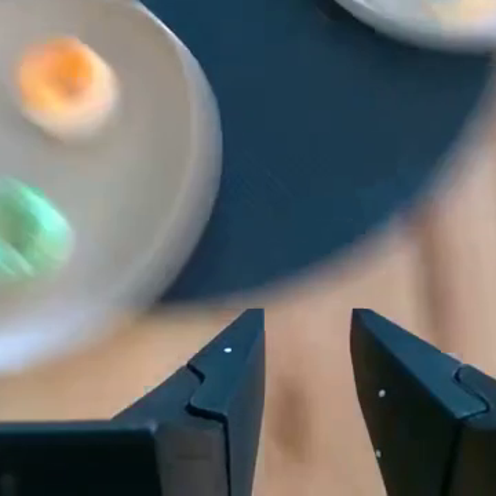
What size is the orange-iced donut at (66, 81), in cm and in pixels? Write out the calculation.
True span ≈ 4.5 cm
Edge pixels: (37, 125), (92, 51)
Span in pixels = √((92 − 37)² + (125 − 51)²) = 92 px
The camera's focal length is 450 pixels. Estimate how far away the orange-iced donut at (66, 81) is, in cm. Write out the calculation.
Distance = focal length × true span ÷ span in pixels = 450 × 4.5 ÷ 92 = 22.0 cm
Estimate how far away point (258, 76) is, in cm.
23.9
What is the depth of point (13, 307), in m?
0.199
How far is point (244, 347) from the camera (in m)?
0.081
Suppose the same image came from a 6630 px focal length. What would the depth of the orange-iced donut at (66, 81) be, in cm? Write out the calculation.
Distance = focal length × true span ÷ span in pixels = 6630 × 4.5 ÷ 92 = 324.3 cm
